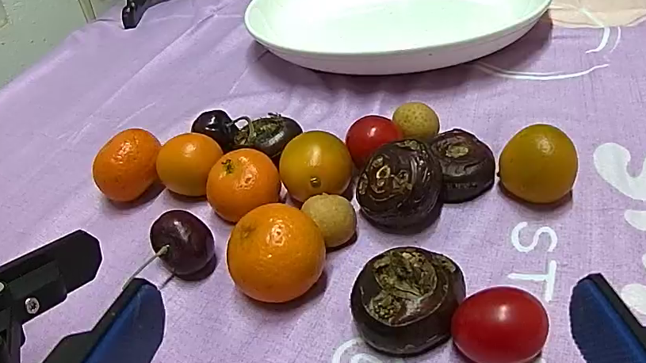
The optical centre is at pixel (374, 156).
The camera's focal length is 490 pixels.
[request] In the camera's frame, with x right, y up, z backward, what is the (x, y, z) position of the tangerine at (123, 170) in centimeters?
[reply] -13.7, -1.6, -24.6
